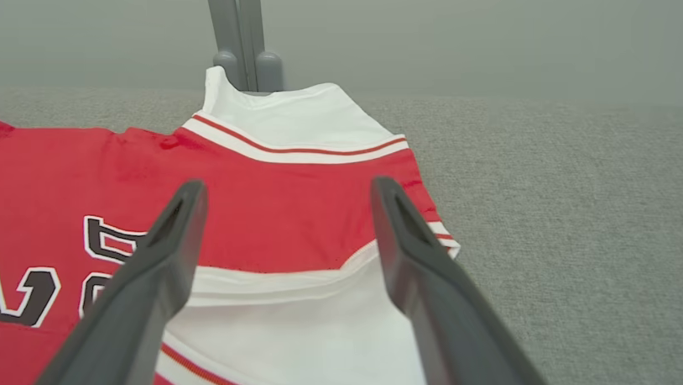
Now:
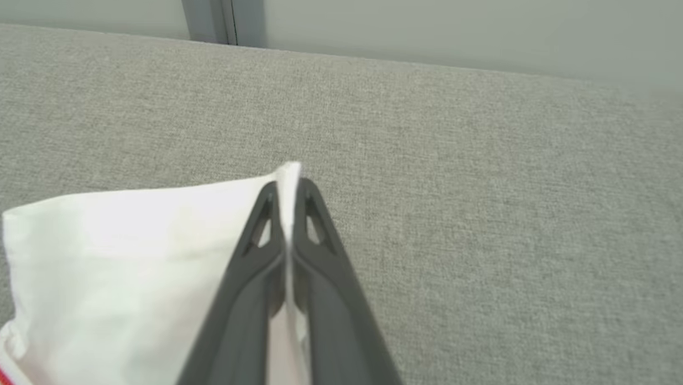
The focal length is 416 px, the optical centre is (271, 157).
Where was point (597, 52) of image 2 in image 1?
[565, 96]
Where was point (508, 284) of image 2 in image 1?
[482, 202]
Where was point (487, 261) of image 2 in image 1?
[467, 191]
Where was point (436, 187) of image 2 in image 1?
[430, 153]
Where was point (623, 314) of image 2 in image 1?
[562, 217]
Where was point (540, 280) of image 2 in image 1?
[504, 200]
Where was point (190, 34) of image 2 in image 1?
hidden
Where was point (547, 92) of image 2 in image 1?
[503, 100]
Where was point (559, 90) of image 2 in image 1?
[512, 98]
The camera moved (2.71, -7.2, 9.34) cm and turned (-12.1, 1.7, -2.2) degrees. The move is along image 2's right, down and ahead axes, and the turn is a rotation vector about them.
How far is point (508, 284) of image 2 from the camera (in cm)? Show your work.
Match in image 1: (482, 202)
Lens distortion: small
With the camera's turn undone = (482, 202) rotated by (12.1, -1.7, 2.2) degrees = (466, 122)
Parallax in y = 122 − 284 = -162 px
Pixels from centre = 122 − 157 = -35 px
Depth = (focal length × move down − pixels from centre × move ahead) ÷ parallax = (416 × (-7.2) − (-35) × 9.34) ÷ (-162) = (-2995.2 − (-326.9)) ÷ (-162) = -2668.3 ÷ (-162) = 16.5 cm
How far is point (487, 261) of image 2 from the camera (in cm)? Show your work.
Match in image 1: (467, 191)
Lens distortion: small
With the camera's turn undone = (467, 191) rotated by (12.1, -1.7, 2.2) degrees = (453, 110)
Parallax in y = 110 − 261 = -151 px
Pixels from centre = 110 − 157 = -47 px
Depth = (focal length × move down − pixels from centre × move ahead) ÷ parallax = (416 × (-7.2) − (-47) × 9.34) ÷ (-151) = (-2995.2 − (-438.98)) ÷ (-151) = -2556.22 ÷ (-151) = 16.9 cm
